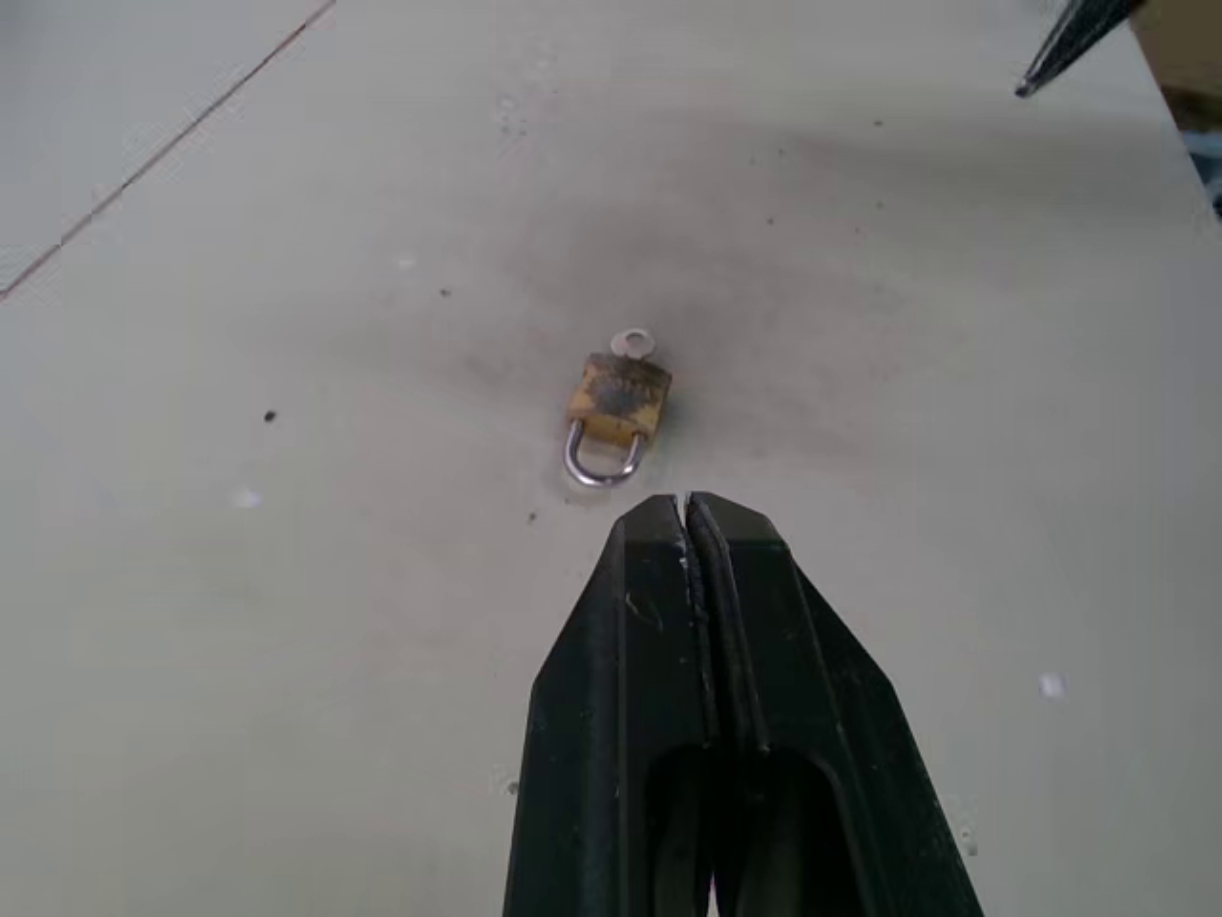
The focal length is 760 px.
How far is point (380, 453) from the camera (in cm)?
18.8
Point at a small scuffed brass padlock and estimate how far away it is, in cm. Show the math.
Location: (617, 402)
Edges: (575, 392), (657, 425)
Size in the image = √((657 − 575)² + (425 − 392)²) = 88 px
True size ≈ 2.3 cm
Depth = focal length × true size ÷ size in the image = 760 × 2.3 ÷ 88 = 19.9 cm
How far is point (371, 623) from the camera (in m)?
0.16
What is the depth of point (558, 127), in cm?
28.4
